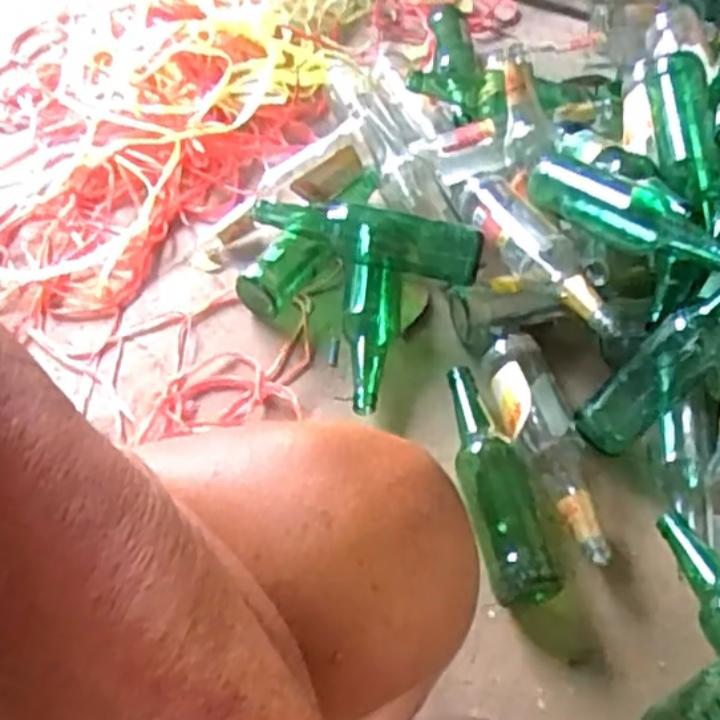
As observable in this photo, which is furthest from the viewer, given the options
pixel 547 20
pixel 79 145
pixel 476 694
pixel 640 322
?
pixel 547 20

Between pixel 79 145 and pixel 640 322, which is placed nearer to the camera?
pixel 640 322

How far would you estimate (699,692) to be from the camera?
0.621 metres

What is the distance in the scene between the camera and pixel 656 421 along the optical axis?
88.9 cm

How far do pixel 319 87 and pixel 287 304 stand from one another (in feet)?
1.408

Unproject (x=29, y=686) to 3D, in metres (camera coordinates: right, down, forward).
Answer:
(-0.086, 0.085, 0.218)

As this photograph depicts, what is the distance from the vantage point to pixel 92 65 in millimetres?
1336

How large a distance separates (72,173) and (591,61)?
76.6 cm

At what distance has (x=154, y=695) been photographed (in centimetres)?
21.3

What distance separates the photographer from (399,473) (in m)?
0.292

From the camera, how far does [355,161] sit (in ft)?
3.511

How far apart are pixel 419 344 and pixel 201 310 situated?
10.80 inches

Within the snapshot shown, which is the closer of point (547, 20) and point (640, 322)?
point (640, 322)

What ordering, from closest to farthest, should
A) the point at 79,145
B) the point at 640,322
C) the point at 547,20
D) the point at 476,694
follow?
1. the point at 476,694
2. the point at 640,322
3. the point at 79,145
4. the point at 547,20

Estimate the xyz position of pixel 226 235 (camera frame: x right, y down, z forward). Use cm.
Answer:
(-17.5, -16.3, 110.6)

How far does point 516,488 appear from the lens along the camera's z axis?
2.694 feet

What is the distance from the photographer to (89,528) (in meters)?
0.225

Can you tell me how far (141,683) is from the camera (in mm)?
213

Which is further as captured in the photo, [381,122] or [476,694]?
[381,122]

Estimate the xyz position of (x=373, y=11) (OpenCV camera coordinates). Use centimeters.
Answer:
(2.5, -60.3, 146.3)

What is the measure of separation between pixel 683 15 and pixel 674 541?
79.5cm

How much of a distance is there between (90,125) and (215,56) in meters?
0.209

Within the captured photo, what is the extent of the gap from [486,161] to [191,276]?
43.0cm
